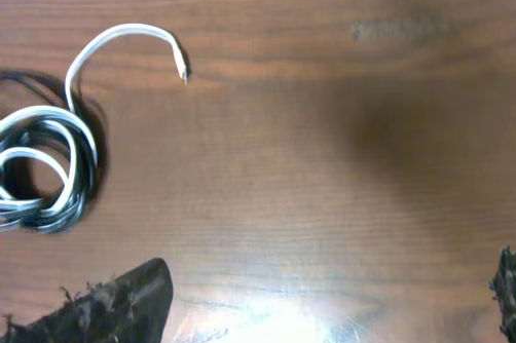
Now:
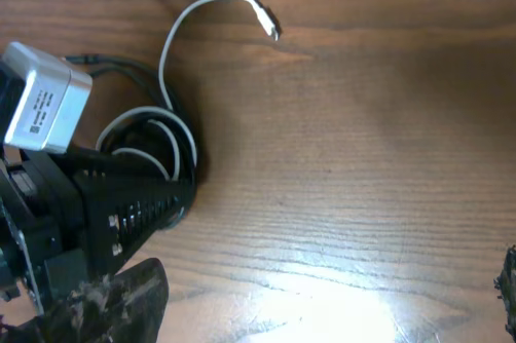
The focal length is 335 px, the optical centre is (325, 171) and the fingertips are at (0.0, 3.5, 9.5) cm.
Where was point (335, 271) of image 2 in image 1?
[258, 278]
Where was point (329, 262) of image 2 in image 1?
[252, 270]
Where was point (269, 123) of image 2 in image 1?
[194, 142]
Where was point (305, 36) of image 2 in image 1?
[228, 67]
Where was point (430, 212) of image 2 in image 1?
[342, 215]
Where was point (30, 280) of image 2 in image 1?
out of view
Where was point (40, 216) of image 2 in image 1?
out of view
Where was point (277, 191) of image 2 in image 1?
[201, 205]
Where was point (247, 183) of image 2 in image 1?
[170, 199]
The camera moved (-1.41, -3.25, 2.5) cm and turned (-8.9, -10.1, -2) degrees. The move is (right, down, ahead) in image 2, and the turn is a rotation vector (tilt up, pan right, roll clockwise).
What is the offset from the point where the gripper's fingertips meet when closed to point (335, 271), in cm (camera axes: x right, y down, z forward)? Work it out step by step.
Match in image 1: (258, 278)
Lens distortion: small
Without the rotation = (258, 278) rotated by (8.9, 10.1, 2) degrees = (317, 220)
Disparity in y = 220 - 271 = -51 px
Pixels from centre = 220 - 171 = 49 px
Depth = (focal length * move down - pixels from centre * move ahead) / disparity = (335 * (-3.25) - 49 * 2.5) / (-51) = (-1088.75 - 122.5) / (-51) = -1211.25 / (-51) = 23.8 cm
Right of the camera = (x - centre x) * depth / focal length = (335 - 325) * 23.8 / 335 = 0.7 cm
Down from the camera = (y - centre y) * depth / focal length = (271 - 171) * 23.8 / 335 = 7.1 cm
From the fingertips = (right, down, depth) - fingertips = (0.7, 7.1, 23.8) - (0.0, 3.5, 9.5) = (0.7, 3.6, 14.3) cm
Would closing now pinch that exact spot? no
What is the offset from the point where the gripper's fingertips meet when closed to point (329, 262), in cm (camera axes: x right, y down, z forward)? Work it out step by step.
Match in image 1: (252, 270)
Lens distortion: small
Without the rotation = (252, 270) rotated by (8.9, 10.1, 2) degrees = (311, 212)
Disparity in y = 212 - 262 = -50 px
Pixels from centre = 212 - 171 = 41 px
Depth = (focal length * move down - pixels from centre * move ahead) / disparity = (335 * (-3.25) - 41 * 2.5) / (-50) = (-1088.75 - 102.5) / (-50) = -1191.25 / (-50) = 23.8 cm
Right of the camera = (x - centre x) * depth / focal length = (329 - 325) * 23.8 / 335 = 0.3 cm
Down from the camera = (y - centre y) * depth / focal length = (262 - 171) * 23.8 / 335 = 6.5 cm
From the fingertips = (right, down, depth) - fingertips = (0.3, 6.5, 23.8) - (0.0, 3.5, 9.5) = (0.3, 3.0, 14.3) cm
Would closing now pinch that exact spot? no
